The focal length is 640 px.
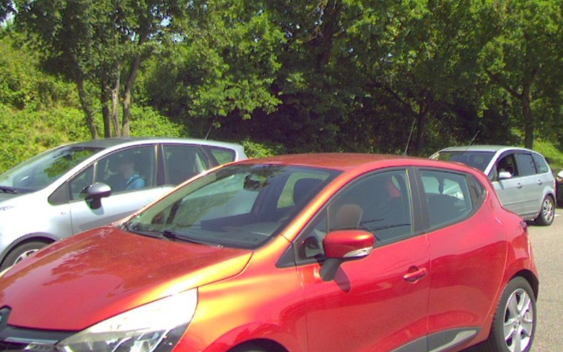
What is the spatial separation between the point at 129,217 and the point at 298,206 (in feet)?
3.98

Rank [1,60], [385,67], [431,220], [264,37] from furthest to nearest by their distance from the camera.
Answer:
[385,67] > [264,37] > [1,60] > [431,220]

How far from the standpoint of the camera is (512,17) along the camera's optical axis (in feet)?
75.5

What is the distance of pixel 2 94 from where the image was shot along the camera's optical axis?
21.6 m

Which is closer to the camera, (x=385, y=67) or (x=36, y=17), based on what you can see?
(x=36, y=17)

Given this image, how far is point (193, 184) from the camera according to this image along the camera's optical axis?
4.32 meters

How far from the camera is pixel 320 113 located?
27.8 m

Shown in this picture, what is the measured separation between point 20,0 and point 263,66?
15734mm

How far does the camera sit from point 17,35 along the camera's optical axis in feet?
37.2

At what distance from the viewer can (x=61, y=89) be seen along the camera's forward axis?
23490 mm

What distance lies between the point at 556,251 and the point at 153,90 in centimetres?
1993

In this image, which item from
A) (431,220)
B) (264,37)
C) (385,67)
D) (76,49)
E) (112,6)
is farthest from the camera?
(385,67)

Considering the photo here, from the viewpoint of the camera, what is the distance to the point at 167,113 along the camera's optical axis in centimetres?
2773

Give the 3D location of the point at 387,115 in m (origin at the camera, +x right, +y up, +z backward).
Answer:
(6.28, 3.52, -39.00)

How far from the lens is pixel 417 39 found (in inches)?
1127

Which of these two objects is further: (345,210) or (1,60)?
(1,60)

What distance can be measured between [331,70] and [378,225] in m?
24.1

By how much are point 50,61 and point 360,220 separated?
9427 millimetres

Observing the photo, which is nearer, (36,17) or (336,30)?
(36,17)

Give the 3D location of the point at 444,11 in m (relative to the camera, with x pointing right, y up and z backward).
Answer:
(6.59, 6.50, -26.60)

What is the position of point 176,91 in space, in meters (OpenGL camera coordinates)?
(-4.64, 3.56, -27.64)

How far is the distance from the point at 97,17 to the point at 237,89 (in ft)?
41.3

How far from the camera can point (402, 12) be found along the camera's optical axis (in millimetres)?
26356
